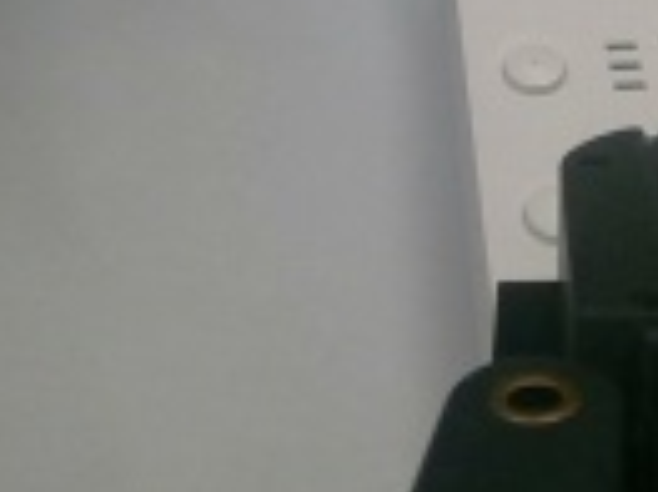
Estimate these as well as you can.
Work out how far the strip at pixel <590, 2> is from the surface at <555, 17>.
1.1 cm
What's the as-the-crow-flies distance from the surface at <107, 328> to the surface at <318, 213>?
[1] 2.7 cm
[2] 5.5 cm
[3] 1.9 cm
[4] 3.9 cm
[2] 5.5 cm
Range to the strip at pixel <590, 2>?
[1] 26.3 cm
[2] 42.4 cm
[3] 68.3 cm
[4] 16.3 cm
[1] 26.3 cm
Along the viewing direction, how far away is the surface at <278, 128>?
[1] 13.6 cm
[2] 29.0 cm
[2] 29.0 cm
